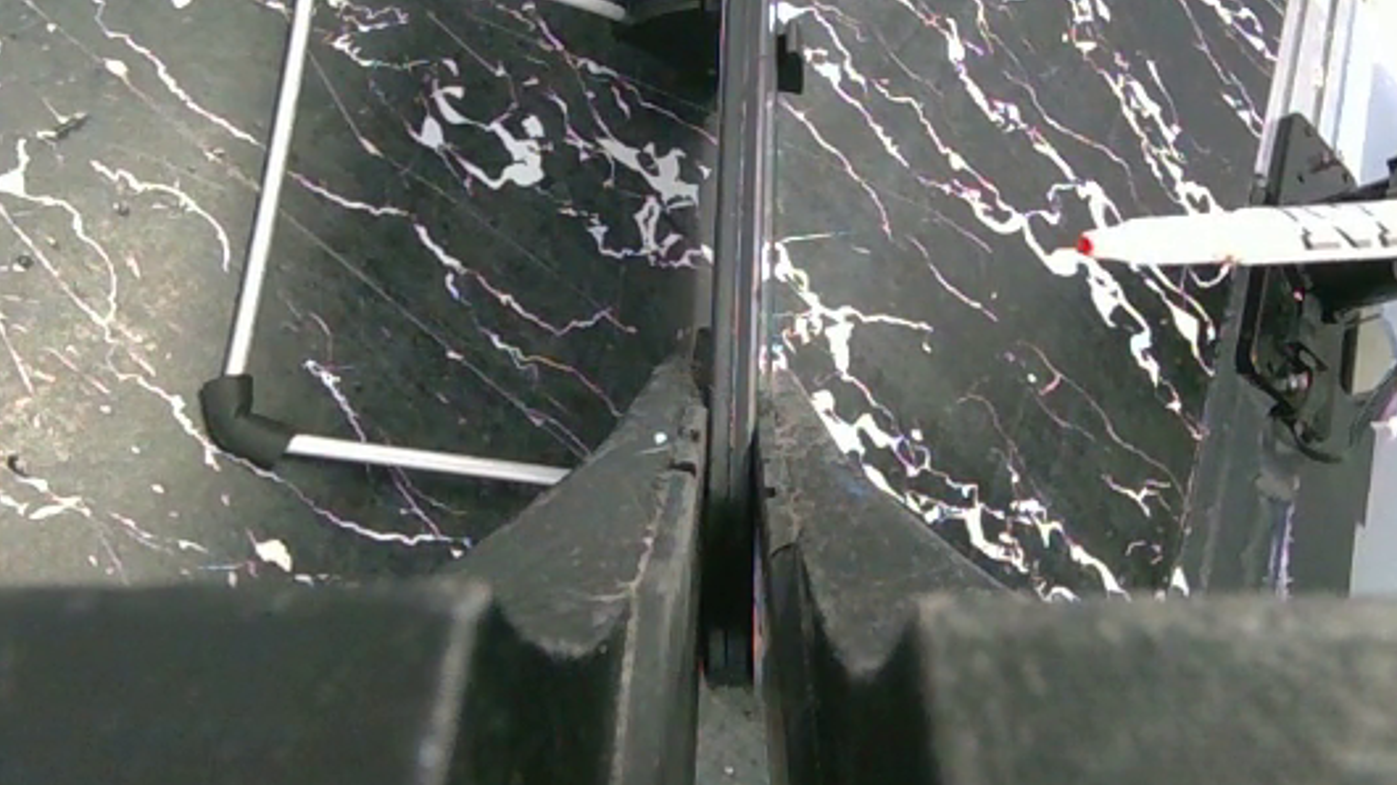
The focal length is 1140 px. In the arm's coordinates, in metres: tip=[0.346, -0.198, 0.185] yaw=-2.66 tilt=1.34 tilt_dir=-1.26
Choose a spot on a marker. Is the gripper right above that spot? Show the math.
Marker: at (1385, 227)
Where the gripper would land: (309, 548)
Error right in the image ~ 0.115 m
Error up in the image ~ 0.040 m
Image right, in the arm's axes = (cos(yaw), sin(yaw)) = (cos(-2.66), sin(-2.66)) = (-0.886, -0.463)
Image up, in the arm's axes = (-sin(yaw), cos(yaw)) = (0.463, -0.886)
Move = error right * image right + error up * image up = 0.115 * (-0.886, -0.463) + 0.040 * (0.463, -0.886) = (-0.083, -0.089) m
Target = tip + move = (0.346, -0.198) + (-0.083, -0.089) = (0.263, -0.287) m
Distance to move = sqrt((-0.083)**2 + (-0.089)**2) = 0.122 m
Lined up (within 0.02 m)? 0.122 >= 0.02, so no
